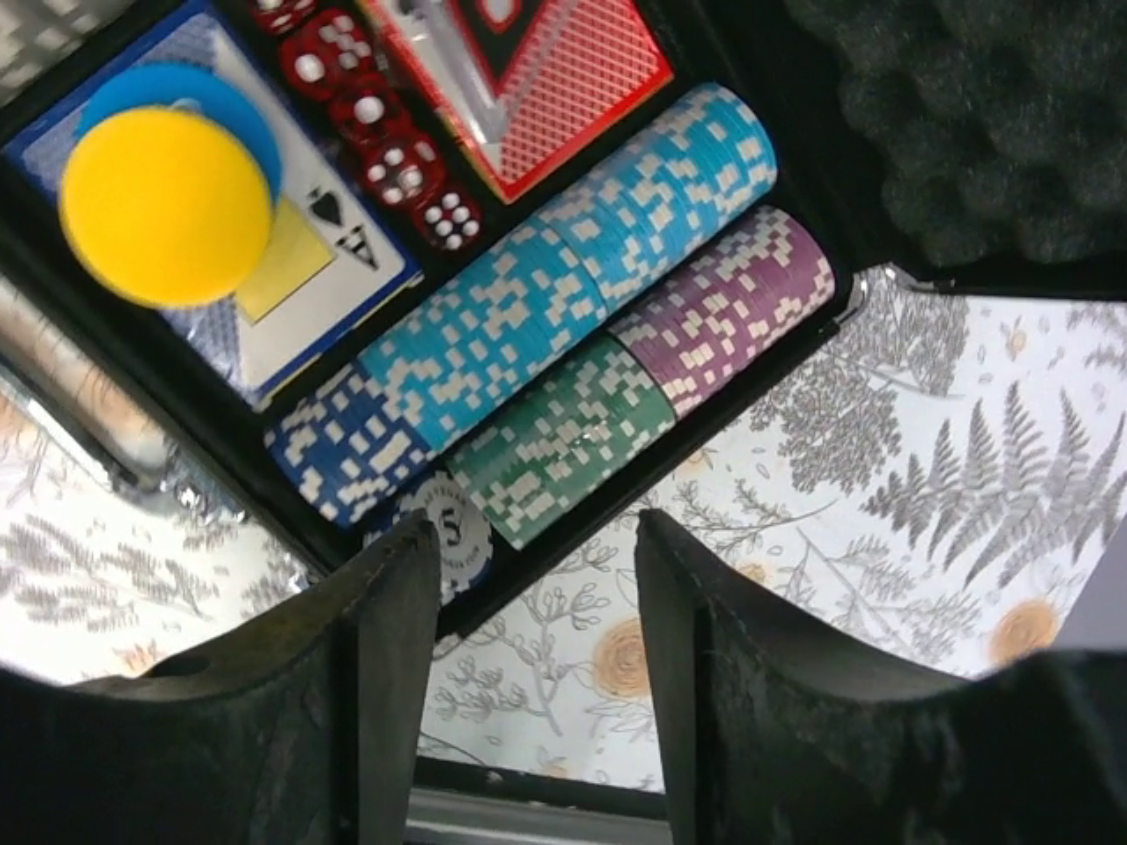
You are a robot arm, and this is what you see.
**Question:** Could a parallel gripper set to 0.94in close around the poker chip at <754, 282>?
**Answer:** no

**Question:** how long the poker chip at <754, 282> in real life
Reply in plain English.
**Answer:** The estimate for the length of the poker chip at <754, 282> is 2.7in.

